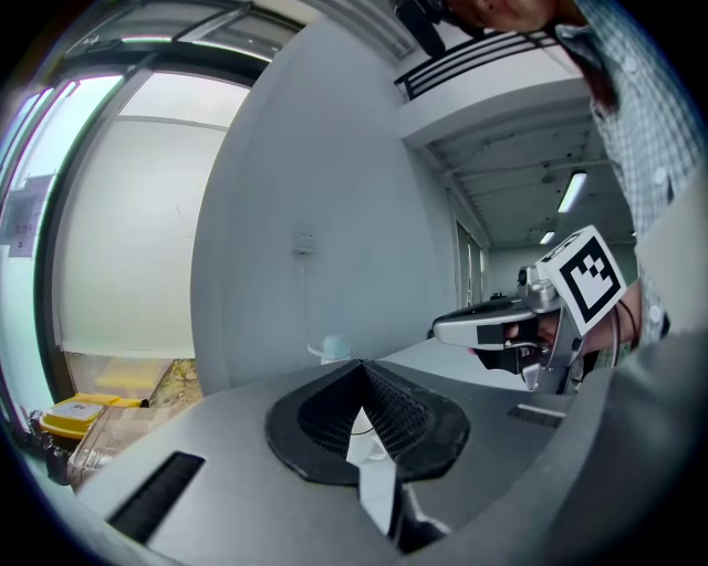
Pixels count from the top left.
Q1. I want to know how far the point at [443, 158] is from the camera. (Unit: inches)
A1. 63.8 in

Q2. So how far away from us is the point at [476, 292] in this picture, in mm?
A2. 3421 mm

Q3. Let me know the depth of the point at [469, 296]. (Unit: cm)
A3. 300.2 cm

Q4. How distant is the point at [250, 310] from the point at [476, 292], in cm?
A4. 430.1 cm

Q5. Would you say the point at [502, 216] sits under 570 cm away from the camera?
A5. yes

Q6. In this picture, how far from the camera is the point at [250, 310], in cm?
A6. 48.3 cm

